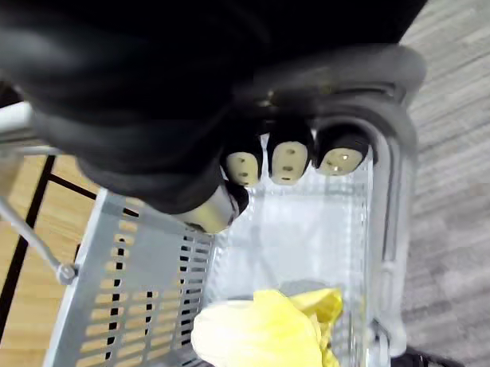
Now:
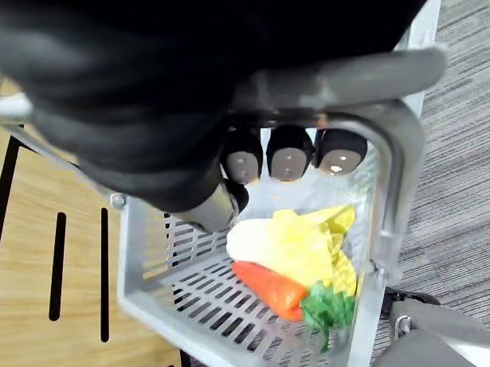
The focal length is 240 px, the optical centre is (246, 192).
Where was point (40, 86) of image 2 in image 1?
on the gripper
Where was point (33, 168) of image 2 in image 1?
[59, 201]
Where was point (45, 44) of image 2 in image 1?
on the gripper
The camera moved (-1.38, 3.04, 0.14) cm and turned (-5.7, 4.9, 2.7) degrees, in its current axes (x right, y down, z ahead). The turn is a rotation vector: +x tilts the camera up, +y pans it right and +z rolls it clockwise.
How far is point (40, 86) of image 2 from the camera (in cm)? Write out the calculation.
Same point in image 1: it moves with the camera, so can't triangulate
Depth ≈ 4.2 cm
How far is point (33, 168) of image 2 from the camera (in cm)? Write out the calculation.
Same point in image 1: (59, 201)
Lens distortion: small
Without the rotation = (59, 201) rotated by (5.7, -4.9, -2.7) degrees = (24, 187)
Shift in y = 187 − 168 = 19 px
Pixels from centre = 187 − 192 = -5 px
Depth = (focal length × move down − pixels from centre × move ahead) / shift = (240 × 3.04 − (-5) × 0.14) / 19 = (729.6 − (-0.7)) / 19 = 730.3 / 19 = 38.4 cm
